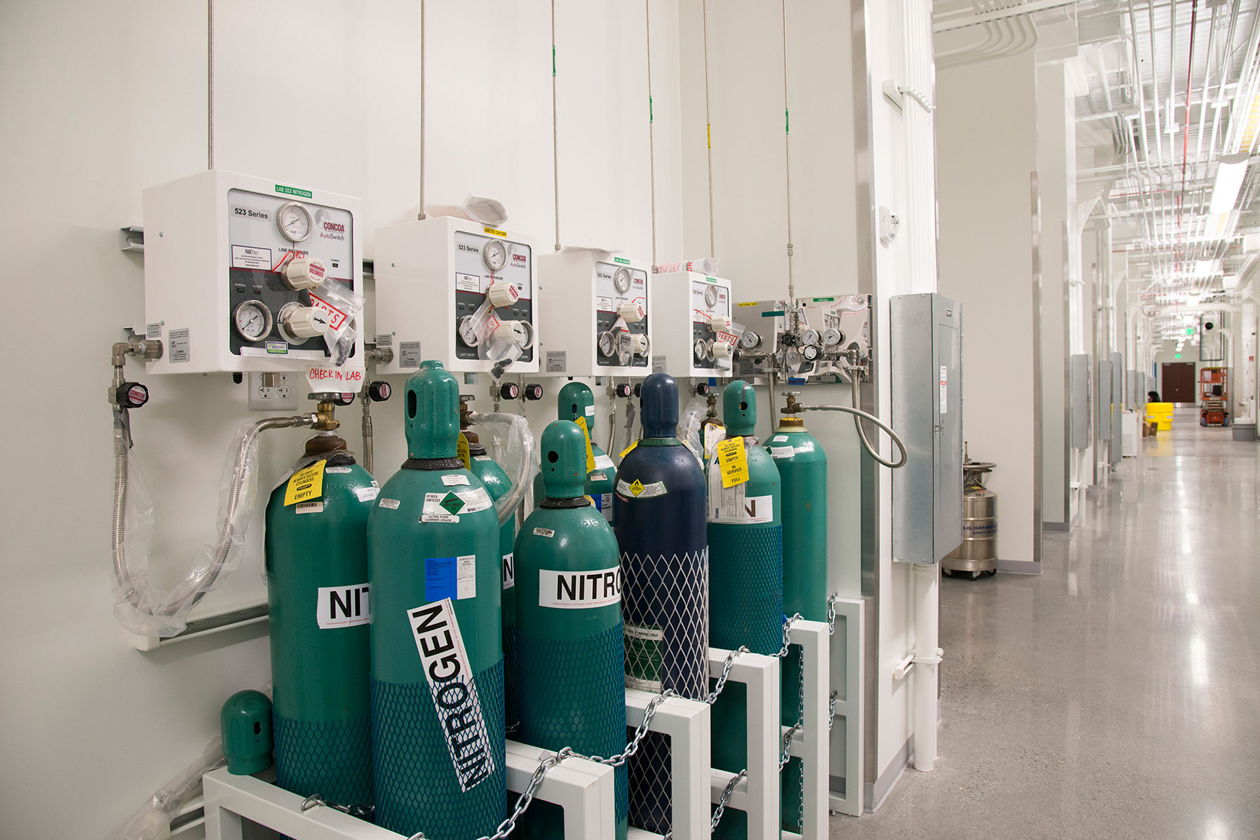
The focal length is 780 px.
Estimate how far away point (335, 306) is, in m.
1.318
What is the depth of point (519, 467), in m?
1.601
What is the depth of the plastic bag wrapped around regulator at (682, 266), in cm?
237.3
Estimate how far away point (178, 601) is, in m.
1.236
